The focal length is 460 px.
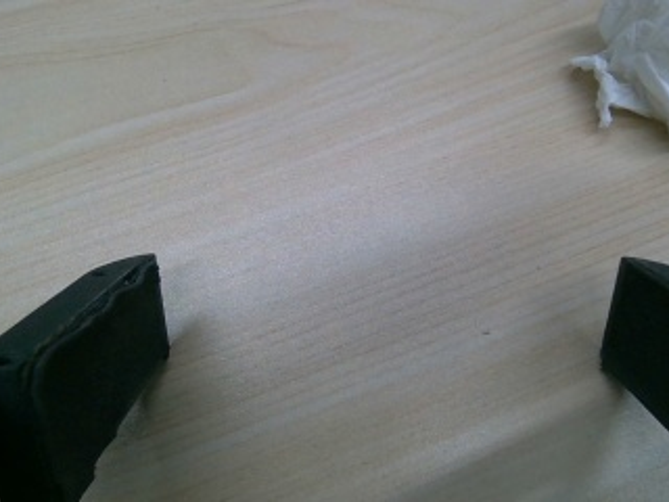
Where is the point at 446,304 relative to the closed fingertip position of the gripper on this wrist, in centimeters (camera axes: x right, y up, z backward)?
(1.3, -0.4, 1.3)

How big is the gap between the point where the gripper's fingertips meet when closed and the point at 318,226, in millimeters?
21

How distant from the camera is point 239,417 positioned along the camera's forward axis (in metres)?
0.092

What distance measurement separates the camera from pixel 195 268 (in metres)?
0.106

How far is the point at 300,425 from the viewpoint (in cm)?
9.0

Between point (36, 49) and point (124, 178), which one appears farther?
point (36, 49)

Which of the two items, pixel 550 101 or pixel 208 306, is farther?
pixel 550 101

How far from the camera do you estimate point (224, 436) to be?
90mm

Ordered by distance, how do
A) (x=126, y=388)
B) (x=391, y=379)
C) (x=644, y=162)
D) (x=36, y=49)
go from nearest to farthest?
1. (x=126, y=388)
2. (x=391, y=379)
3. (x=644, y=162)
4. (x=36, y=49)

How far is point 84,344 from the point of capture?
0.209 feet

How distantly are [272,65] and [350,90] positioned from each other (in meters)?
0.025

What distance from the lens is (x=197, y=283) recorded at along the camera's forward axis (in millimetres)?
104

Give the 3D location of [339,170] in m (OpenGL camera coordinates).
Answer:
(0.001, 0.021, -0.117)

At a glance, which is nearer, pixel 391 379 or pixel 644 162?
pixel 391 379

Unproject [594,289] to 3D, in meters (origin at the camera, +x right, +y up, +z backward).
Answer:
(0.059, -0.009, -0.101)

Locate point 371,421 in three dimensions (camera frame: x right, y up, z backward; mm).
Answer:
(7, -34, -90)

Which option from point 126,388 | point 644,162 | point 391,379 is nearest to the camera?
point 126,388

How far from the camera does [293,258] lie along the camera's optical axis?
0.106 meters

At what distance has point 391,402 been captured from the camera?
92 millimetres

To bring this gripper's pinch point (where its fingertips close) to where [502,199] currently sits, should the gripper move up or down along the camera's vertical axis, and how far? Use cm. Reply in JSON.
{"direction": "up", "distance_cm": 2.0}

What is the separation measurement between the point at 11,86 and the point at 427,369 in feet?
0.461

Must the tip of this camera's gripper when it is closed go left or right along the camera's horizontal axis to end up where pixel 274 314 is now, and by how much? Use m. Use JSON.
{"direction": "left", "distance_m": 0.025}

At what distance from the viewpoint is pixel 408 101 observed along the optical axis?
12.7 centimetres

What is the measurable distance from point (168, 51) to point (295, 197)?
6.7 cm

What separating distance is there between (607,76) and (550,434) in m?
0.091

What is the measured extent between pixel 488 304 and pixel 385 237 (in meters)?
0.028
